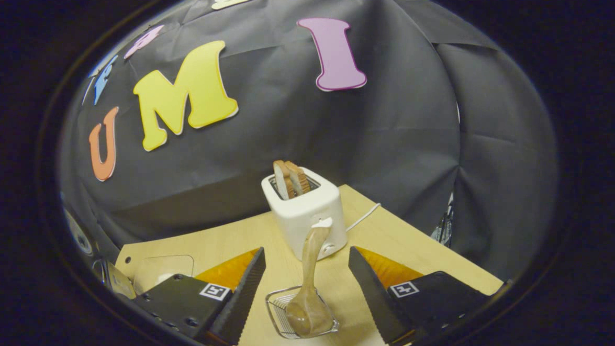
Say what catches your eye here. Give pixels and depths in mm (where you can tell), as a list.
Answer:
- wire chopstick holder (280, 304)
- wooden worktop (389, 235): 335 mm
- clear plastic container (162, 269)
- white toaster (305, 212): 255 mm
- wooden spoon (309, 286)

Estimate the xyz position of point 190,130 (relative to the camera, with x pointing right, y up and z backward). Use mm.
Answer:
(-307, 139, -370)

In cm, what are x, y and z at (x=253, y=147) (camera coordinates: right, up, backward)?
(-14.0, 7.8, -43.0)

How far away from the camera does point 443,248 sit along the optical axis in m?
0.243

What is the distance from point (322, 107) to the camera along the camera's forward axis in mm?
432

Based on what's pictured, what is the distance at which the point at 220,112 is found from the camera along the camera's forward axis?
14.73 inches

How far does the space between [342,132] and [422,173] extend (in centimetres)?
31.9

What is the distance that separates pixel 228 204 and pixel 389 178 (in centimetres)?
53.7

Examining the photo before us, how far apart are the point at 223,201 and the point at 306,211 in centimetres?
33.5

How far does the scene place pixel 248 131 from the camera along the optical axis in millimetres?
411

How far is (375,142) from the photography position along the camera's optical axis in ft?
1.659

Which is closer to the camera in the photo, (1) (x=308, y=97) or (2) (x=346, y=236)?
(2) (x=346, y=236)

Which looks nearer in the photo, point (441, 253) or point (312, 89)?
point (441, 253)

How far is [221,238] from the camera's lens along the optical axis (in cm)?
43.1

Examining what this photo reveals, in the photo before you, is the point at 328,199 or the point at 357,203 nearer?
the point at 328,199

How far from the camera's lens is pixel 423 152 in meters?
0.480

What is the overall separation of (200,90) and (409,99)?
60.0cm

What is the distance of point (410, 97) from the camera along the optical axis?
16.86 inches
